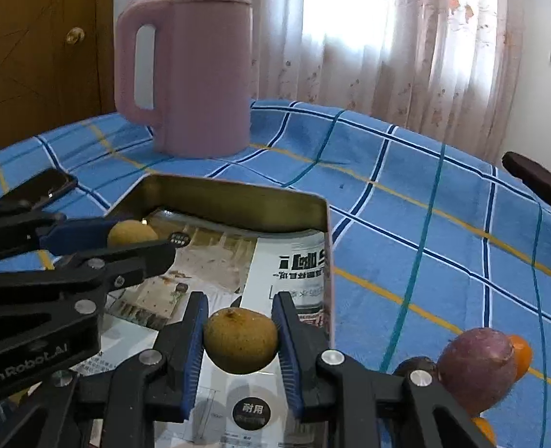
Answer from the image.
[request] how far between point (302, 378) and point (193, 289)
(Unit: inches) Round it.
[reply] 5 inches
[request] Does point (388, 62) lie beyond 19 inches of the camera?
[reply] yes
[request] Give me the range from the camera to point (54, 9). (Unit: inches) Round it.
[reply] That's 22 inches.
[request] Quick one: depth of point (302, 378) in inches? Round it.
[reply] Close to 3 inches.
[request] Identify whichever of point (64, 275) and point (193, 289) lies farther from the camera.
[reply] Point (193, 289) is farther.
